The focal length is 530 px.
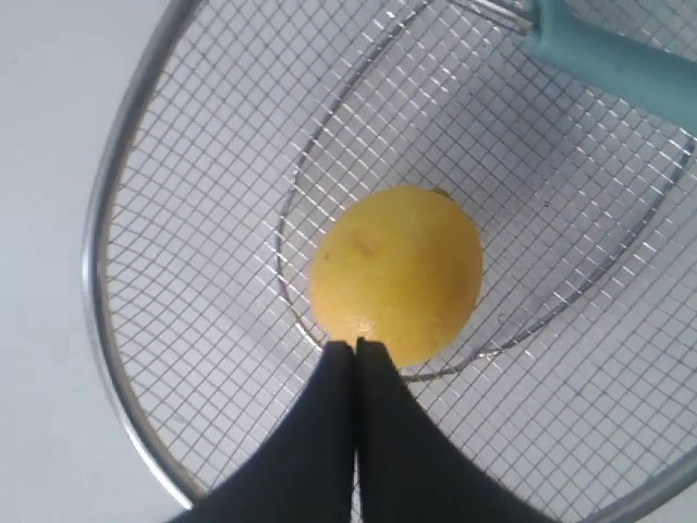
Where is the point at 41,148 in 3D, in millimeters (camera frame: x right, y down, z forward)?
(-128, -37, 227)

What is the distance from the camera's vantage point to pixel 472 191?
0.718 feet

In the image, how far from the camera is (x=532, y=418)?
0.754 ft

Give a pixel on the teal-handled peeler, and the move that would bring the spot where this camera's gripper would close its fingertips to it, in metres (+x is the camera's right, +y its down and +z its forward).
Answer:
(621, 60), offset (0.092, -0.092, 0.065)

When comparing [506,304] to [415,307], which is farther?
[506,304]

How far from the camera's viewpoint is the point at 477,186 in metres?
0.22

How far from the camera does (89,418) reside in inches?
9.11

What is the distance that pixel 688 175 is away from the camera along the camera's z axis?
0.710 ft

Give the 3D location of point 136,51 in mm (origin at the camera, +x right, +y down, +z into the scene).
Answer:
(-87, -77, 224)

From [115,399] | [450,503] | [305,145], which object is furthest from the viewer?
[305,145]

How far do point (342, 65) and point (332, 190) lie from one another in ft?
0.16

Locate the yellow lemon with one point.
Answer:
[398, 274]

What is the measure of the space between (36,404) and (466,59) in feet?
0.76

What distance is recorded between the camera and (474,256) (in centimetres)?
17.4

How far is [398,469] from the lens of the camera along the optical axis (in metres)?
0.07

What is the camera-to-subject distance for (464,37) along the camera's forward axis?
0.21 metres

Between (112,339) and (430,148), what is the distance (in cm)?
13.6

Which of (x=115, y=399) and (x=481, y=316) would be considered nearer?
(x=115, y=399)

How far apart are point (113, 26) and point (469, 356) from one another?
0.656ft

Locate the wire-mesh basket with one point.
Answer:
[110,241]
